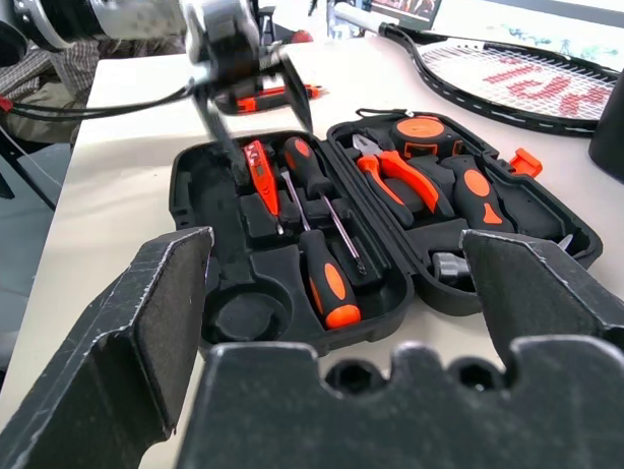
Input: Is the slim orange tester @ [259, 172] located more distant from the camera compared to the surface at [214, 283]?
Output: Yes
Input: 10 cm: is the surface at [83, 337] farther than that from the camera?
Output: No
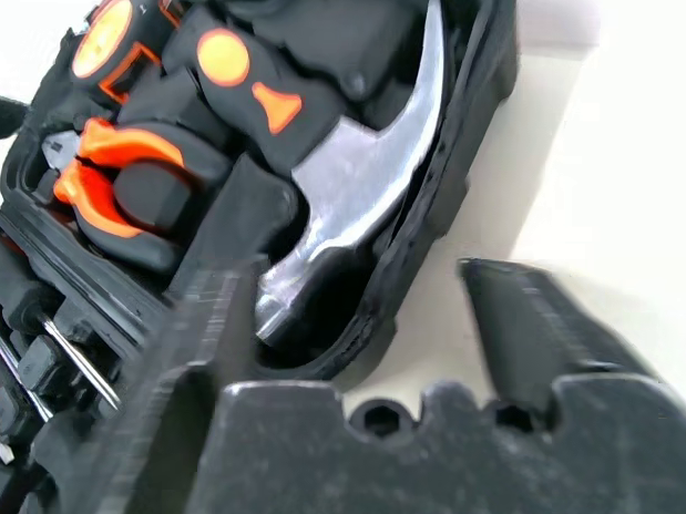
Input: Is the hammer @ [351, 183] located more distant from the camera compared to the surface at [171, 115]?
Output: No
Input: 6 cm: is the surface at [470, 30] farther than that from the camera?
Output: Yes
